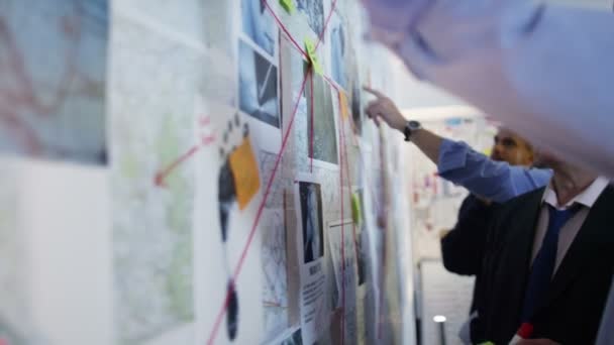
What is the maximum extent of the yellow sticky note located at [244, 174], in centimeters? Digits only.
=> 8.0
which is nearer, the yellow sticky note located at [244, 174] or the black and white photograph located at [321, 122]
=> yellow sticky note
